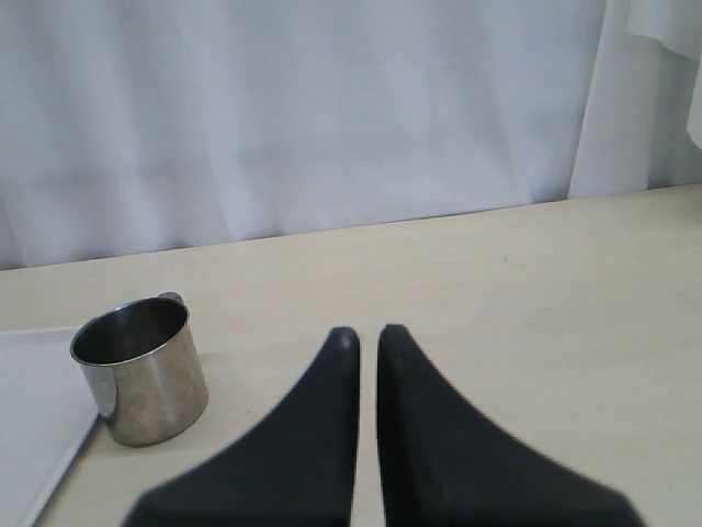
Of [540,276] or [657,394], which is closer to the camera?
[657,394]

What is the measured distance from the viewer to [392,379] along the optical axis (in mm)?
91

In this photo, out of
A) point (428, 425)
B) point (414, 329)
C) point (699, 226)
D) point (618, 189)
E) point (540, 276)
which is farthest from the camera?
point (618, 189)

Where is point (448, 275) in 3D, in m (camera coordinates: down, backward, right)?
(0.037, -0.589, 0.107)

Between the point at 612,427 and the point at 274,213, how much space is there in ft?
1.521

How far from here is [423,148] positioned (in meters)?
0.684

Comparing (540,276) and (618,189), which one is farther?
(618,189)

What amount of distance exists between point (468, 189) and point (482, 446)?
67.1 cm

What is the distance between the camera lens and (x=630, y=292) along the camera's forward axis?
20.66 inches

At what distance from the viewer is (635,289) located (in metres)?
0.528

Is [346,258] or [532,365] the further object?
[346,258]

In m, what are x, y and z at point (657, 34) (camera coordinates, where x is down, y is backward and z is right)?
(-0.239, -0.630, 0.355)

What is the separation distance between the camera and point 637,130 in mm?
702

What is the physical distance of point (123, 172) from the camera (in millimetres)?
664

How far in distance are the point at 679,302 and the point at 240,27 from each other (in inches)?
20.54

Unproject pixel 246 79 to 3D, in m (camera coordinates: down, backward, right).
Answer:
(-0.186, -0.624, -0.119)

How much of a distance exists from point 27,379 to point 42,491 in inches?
6.01

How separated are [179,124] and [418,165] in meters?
0.297

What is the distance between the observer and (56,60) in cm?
59.8

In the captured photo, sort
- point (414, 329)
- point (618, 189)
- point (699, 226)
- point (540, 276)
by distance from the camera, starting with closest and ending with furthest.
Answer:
1. point (414, 329)
2. point (540, 276)
3. point (699, 226)
4. point (618, 189)

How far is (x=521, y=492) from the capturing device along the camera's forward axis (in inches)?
2.21

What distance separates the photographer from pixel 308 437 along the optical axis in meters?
0.072

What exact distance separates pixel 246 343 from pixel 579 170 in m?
0.491
